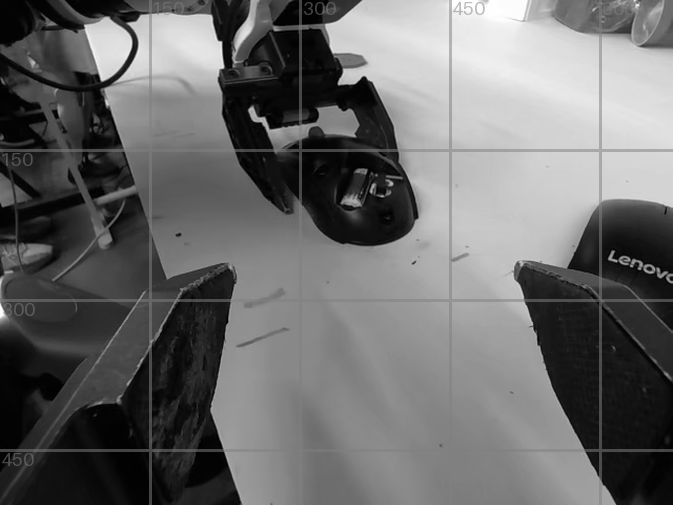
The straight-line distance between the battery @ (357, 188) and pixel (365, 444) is thirteen centimetres.
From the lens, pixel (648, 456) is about six centimetres away.
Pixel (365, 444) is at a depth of fourteen centimetres.
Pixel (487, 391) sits fifteen centimetres from the camera.
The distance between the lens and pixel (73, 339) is thirty-five centimetres.
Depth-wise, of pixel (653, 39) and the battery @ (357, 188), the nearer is the battery @ (357, 188).
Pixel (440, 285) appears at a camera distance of nineteen centimetres.
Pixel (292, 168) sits twenty-four centimetres from the camera.
